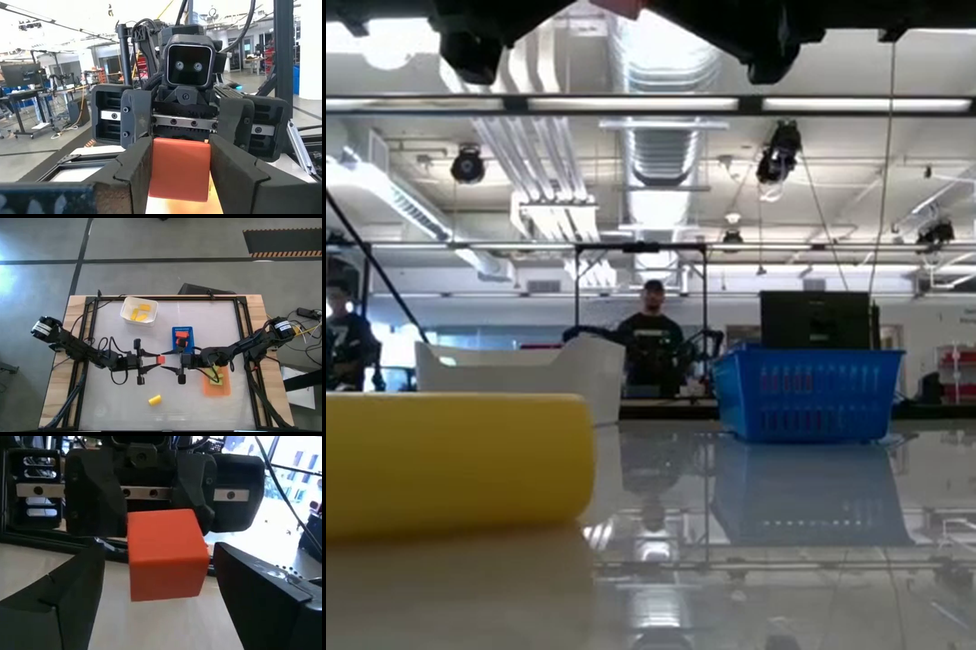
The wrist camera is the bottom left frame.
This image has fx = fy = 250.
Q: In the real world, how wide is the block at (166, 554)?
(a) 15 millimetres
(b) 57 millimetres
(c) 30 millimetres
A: c
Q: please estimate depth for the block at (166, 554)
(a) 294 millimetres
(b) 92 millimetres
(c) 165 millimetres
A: b
